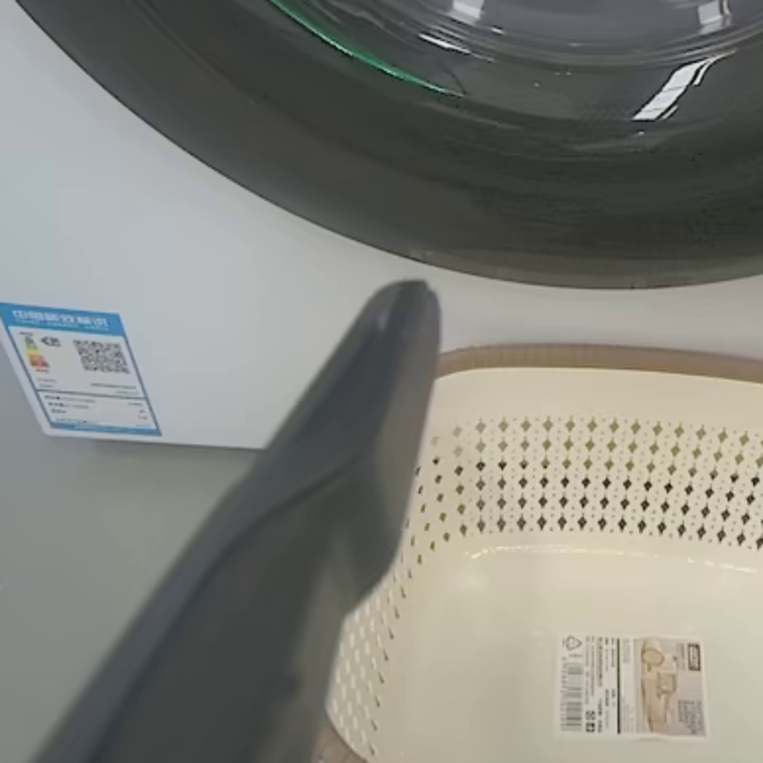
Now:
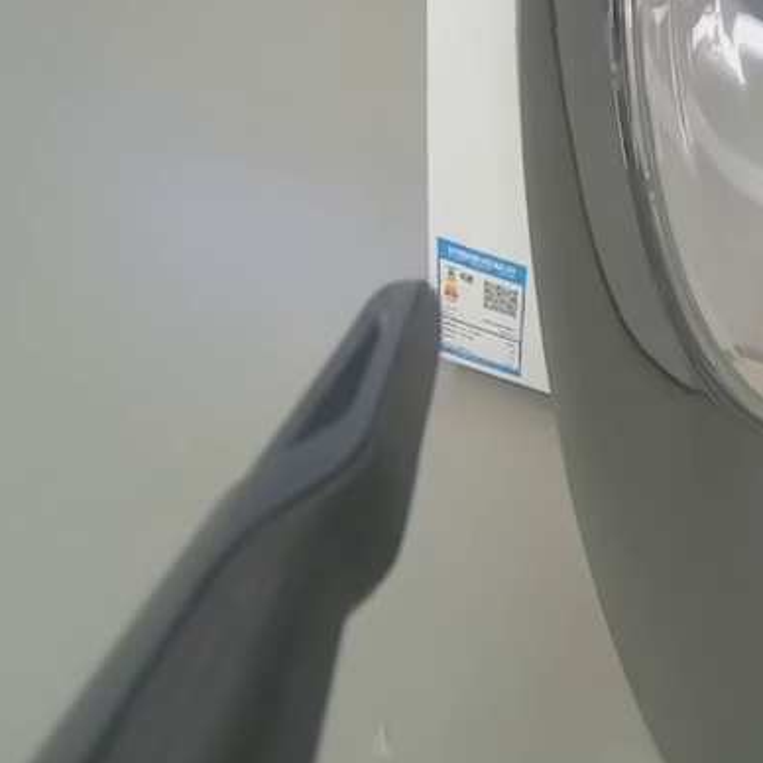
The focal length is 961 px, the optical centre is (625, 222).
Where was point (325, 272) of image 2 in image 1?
out of view
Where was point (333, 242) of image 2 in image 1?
out of view
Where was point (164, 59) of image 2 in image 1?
out of view
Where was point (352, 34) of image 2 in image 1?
out of view
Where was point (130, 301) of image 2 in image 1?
out of view
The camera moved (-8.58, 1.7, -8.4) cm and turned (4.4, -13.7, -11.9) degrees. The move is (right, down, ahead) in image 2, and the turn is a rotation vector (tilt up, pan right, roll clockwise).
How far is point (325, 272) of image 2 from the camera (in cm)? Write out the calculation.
Same point in image 1: out of view, so can't triangulate
Depth: about 82.0 cm
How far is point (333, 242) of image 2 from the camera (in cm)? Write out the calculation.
Same point in image 1: out of view, so can't triangulate
Depth: about 85.3 cm
